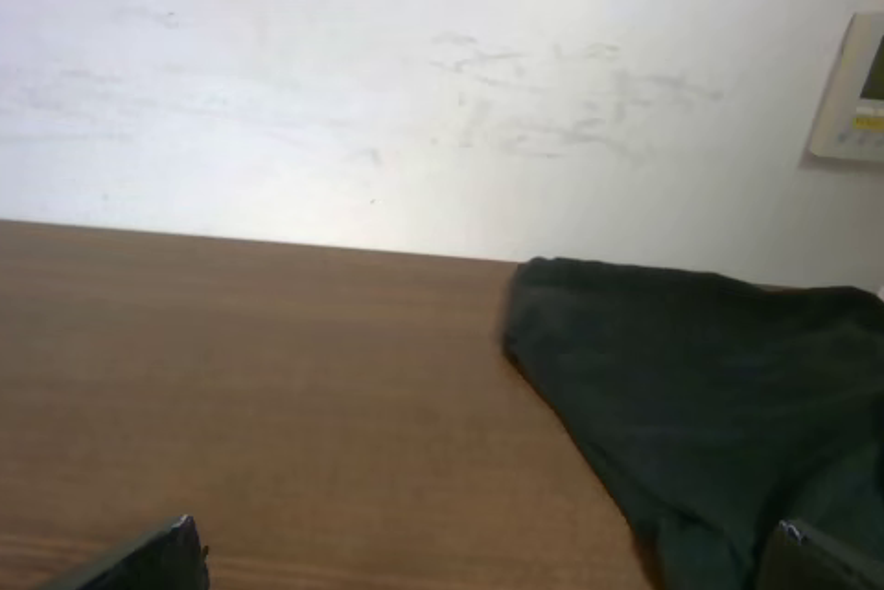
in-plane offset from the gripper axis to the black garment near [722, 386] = 17.2 centimetres to the right, 14.6 centimetres down
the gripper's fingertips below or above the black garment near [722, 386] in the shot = below
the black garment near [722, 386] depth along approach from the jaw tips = 30.7 centimetres
